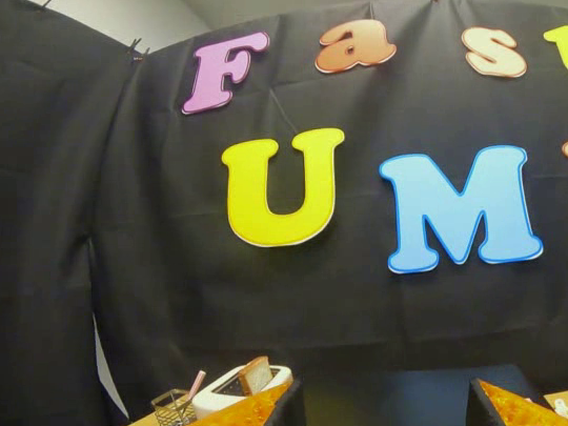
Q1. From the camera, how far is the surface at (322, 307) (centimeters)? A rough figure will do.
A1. Its depth is about 73 centimeters.

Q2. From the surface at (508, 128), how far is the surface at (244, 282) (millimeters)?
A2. About 785 millimeters apart.

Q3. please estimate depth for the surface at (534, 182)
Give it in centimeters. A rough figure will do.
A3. It's 64 centimeters away.

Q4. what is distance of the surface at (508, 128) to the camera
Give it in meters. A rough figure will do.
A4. It's about 0.71 meters away.

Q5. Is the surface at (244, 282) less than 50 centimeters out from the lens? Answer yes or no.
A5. no

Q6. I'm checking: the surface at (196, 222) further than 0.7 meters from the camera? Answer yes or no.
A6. yes

